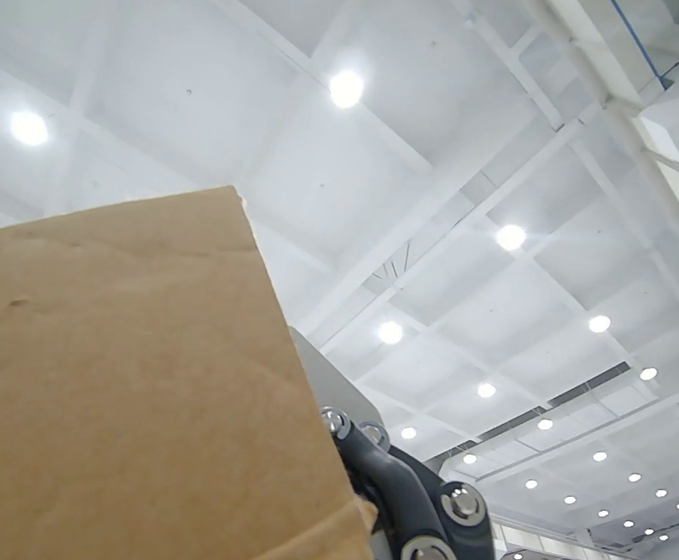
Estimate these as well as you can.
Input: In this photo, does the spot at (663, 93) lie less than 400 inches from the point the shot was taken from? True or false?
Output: true
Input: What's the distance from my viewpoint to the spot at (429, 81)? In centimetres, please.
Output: The depth is 452.2 centimetres.
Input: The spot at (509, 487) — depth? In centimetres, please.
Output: About 708.3 centimetres.
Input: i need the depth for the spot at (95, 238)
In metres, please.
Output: About 0.067 metres.
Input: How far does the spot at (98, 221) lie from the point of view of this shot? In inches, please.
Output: It's about 2.8 inches away.
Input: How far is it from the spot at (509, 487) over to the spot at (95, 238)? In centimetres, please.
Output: Around 892.3 centimetres, point to point.
